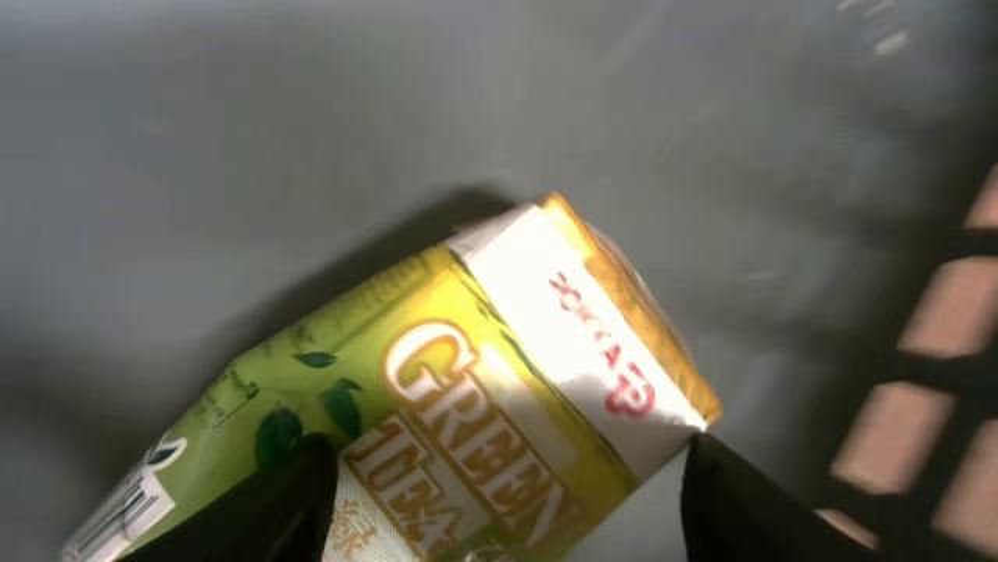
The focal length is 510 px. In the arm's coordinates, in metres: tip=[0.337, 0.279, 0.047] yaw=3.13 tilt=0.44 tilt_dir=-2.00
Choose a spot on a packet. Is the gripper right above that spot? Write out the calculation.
Packet: at (496, 383)
Spot straight below the gripper: (496, 463)
Error right in the picture ≈ -0.001 m
Error up in the picture ≈ 0.017 m
Picture right, in the arm's axes = (cos(yaw), sin(yaw)) = (cos(3.13), sin(3.13)) = (-1.000, 0.012)
Picture up, in the arm's axes = (-sin(yaw), cos(yaw)) = (-0.012, -1.000)
Move = error right * picture right + error up * picture up = -0.001 * (-1.000, 0.012) + 0.017 * (-0.012, -1.000) = (0.001, -0.017) m
Target = tip + move = (0.337, 0.279) + (0.001, -0.017) = (0.338, 0.262) m
Distance to move = sqrt(0.001^2 + (-0.017)^2) = 0.017 m
Lined up (within 0.02 m)? 0.017 < 0.02, so yes
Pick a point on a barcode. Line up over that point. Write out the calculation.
Barcode: at (136, 505)
Spot straight below the gripper: (496, 463)
Error right in the picture ≈ -0.061 m
Error up in the picture ≈ -0.004 m
Picture right, in the arm's axes = (cos(yaw), sin(yaw)) = (cos(3.13), sin(3.13)) = (-1.000, 0.012)
Picture up, in the arm's axes = (-sin(yaw), cos(yaw)) = (-0.012, -1.000)
Move = error right * picture right + error up * picture up = -0.061 * (-1.000, 0.012) + (-0.004) * (-0.012, -1.000) = (0.061, 0.003) m
Target = tip + move = (0.337, 0.279) + (0.061, 0.003) = (0.398, 0.282) m
Distance to move = sqrt(0.061^2 + 0.003^2) = 0.061 m
Lined up before moving (within 0.02 m)? 0.061 >= 0.02, so no
